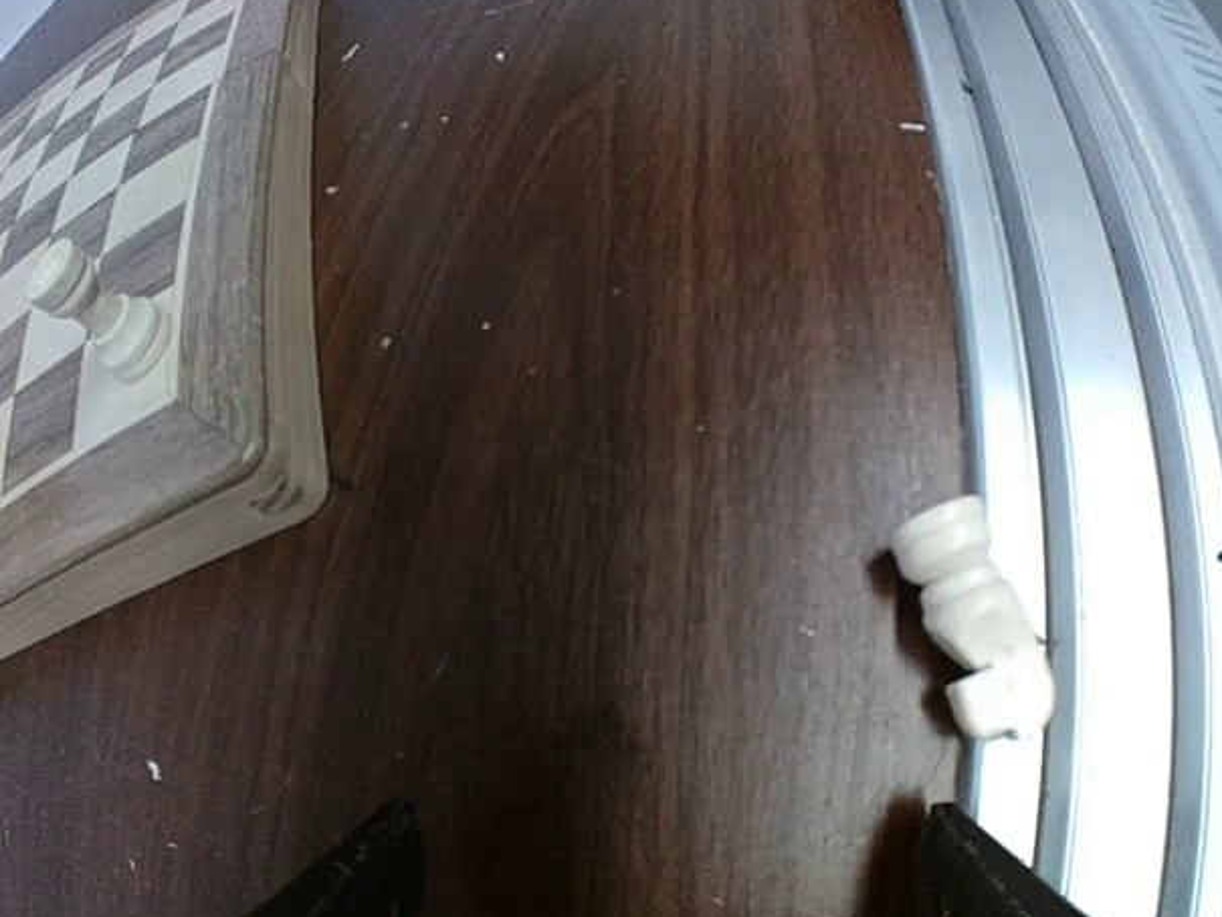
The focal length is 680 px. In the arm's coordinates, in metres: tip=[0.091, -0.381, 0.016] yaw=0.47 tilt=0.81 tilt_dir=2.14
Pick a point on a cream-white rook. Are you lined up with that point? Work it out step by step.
Cream-white rook: at (128, 328)
Where the gripper would land, going straight down: (675, 844)
Error right in the image ≈ -0.106 m
Error up in the image ≈ 0.084 m
Image right, in the arm's axes = (cos(yaw), sin(yaw)) = (cos(0.47), sin(0.47)) = (0.892, 0.453)
Image up, in the arm's axes = (-sin(yaw), cos(yaw)) = (-0.453, 0.892)
Move = error right × image right + error up × image up = -0.106 × (0.892, 0.453) + 0.084 × (-0.453, 0.892) = (-0.133, 0.027) m
Goal = tip + move = (0.091, -0.381) + (-0.133, 0.027) = (-0.042, -0.354) m
Length of the move = √((-0.133)² + 0.027²) = 0.136 m
Lined up (within 0.02 m)? 0.136 ≥ 0.02, so no
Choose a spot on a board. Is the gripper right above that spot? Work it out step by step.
Board: at (158, 156)
Where the gripper would land, going straight down: (675, 844)
Error right in the image ≈ -0.143 m
Error up in the image ≈ 0.155 m
Image right, in the arm's axes = (cos(yaw), sin(yaw)) = (cos(0.47), sin(0.47)) = (0.892, 0.453)
Image up, in the arm's axes = (-sin(yaw), cos(yaw)) = (-0.453, 0.892)
Move = error right × image right + error up × image up = -0.143 × (0.892, 0.453) + 0.155 × (-0.453, 0.892) = (-0.198, 0.073) m
Goal = tip + move = (0.091, -0.381) + (-0.198, 0.073) = (-0.107, -0.308) m
Length of the move = √((-0.198)² + 0.073²) = 0.211 m
Lined up (within 0.02 m)? 0.211 ≥ 0.02, so no
